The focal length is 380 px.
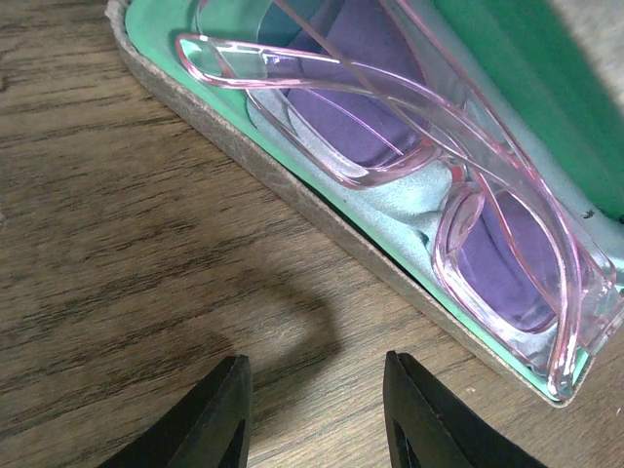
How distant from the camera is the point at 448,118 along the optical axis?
112mm

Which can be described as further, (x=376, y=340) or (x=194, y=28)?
(x=376, y=340)

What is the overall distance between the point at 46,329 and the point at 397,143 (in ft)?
0.314

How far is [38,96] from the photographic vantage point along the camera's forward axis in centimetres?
7.8

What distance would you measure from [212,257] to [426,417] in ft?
0.192

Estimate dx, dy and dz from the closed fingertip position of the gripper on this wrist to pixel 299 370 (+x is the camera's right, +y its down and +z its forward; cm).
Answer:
(-0.5, 0.2, 0.9)

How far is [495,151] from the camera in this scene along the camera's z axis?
0.120 meters

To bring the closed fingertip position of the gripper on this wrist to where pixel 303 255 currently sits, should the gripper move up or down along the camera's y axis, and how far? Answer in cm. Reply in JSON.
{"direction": "up", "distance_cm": 3.0}

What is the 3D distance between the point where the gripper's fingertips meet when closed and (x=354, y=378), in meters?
0.020

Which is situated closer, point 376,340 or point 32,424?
point 32,424

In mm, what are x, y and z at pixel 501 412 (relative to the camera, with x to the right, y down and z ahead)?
(66, 63, 135)

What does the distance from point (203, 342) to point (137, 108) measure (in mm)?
57

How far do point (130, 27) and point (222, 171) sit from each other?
0.113 ft

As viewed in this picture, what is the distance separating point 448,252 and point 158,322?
0.082 metres

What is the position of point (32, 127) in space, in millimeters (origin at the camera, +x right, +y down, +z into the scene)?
(-58, -23, 78)

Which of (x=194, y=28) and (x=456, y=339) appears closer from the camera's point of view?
(x=194, y=28)

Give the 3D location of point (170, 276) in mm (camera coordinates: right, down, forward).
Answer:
(-34, 9, 90)

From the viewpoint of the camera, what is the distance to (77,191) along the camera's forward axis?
82mm

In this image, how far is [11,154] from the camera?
7.7 cm

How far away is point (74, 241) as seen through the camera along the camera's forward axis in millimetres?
82

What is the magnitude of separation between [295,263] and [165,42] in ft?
0.190

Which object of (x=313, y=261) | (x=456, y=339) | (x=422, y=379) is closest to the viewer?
(x=422, y=379)

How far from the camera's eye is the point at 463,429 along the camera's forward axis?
58 millimetres

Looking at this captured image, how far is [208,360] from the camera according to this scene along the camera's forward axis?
95 mm

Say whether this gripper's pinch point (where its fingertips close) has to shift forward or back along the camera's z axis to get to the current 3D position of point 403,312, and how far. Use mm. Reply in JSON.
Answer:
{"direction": "forward", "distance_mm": 21}

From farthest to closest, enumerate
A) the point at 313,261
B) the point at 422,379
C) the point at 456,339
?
the point at 456,339 > the point at 313,261 > the point at 422,379

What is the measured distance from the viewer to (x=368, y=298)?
11.1 cm
